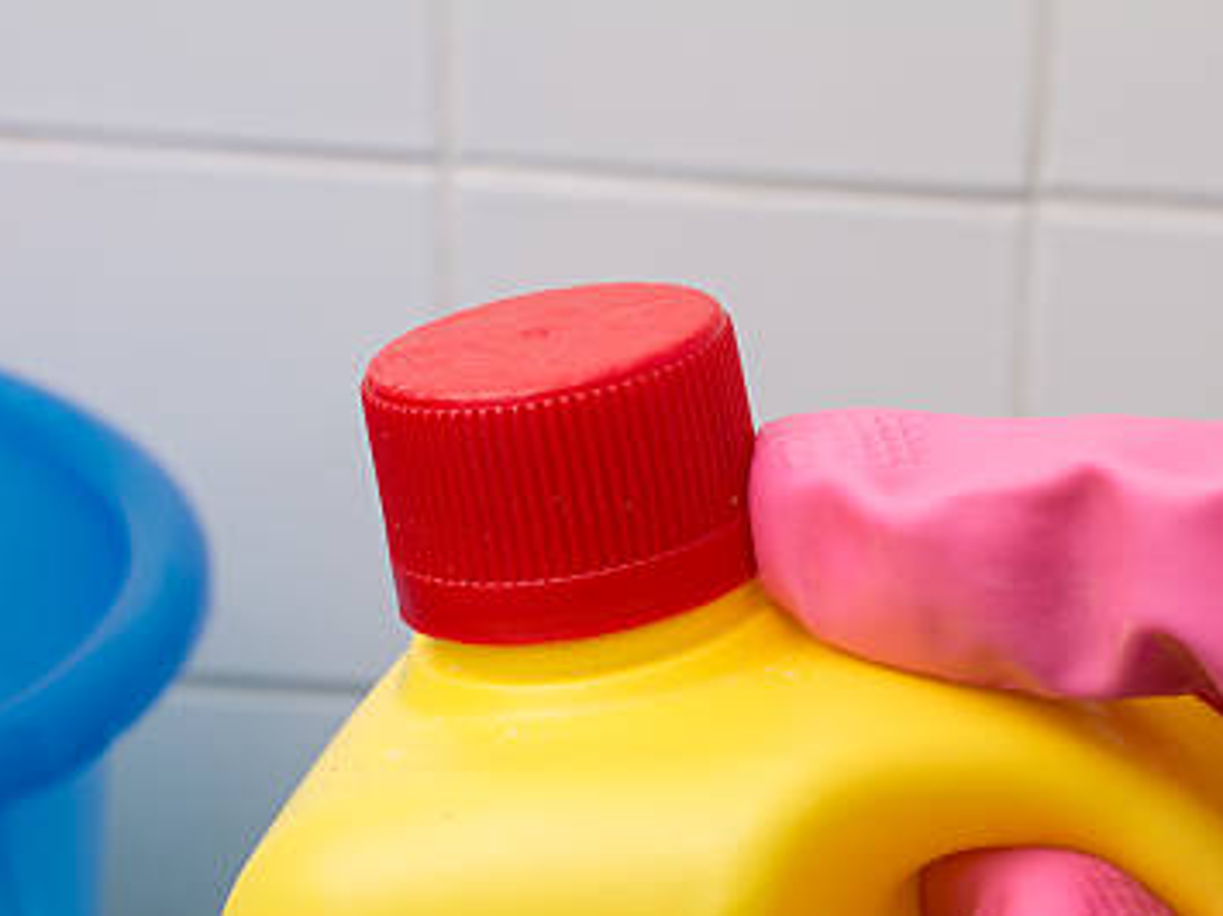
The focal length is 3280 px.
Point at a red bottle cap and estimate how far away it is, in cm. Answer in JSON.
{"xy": [563, 463], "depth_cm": 35.7}
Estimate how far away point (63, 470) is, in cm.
52.5
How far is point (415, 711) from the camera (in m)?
0.38
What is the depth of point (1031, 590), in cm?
36.1
